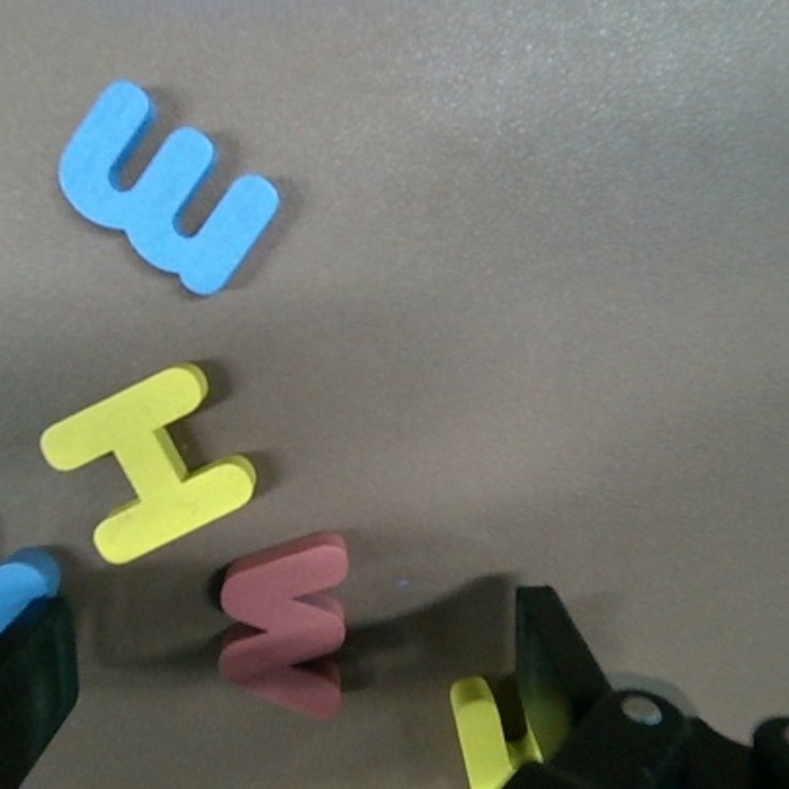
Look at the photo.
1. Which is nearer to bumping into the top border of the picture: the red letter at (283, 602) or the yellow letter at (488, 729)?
The red letter
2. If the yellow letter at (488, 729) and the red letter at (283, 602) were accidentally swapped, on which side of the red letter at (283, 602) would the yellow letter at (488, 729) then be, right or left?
Left
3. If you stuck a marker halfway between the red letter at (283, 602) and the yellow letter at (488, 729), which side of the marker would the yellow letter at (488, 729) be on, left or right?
Right
